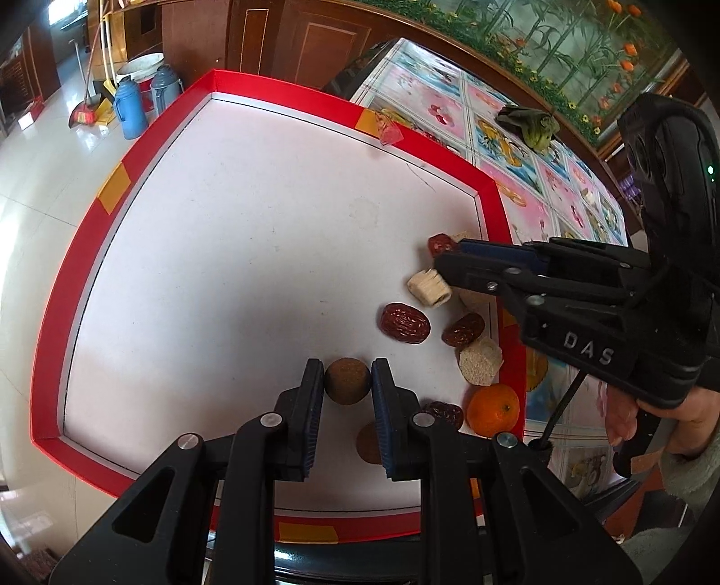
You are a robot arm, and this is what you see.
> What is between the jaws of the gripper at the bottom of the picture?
A round brown ball-like object
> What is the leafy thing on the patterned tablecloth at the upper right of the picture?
It looks like a green leafy vegetable.
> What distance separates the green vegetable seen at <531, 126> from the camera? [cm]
33.1
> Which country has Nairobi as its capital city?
Kenya
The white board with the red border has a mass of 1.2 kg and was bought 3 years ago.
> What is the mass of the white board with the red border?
1.2 kg
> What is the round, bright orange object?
It is a small orange citrus fruit, like a mandarin.
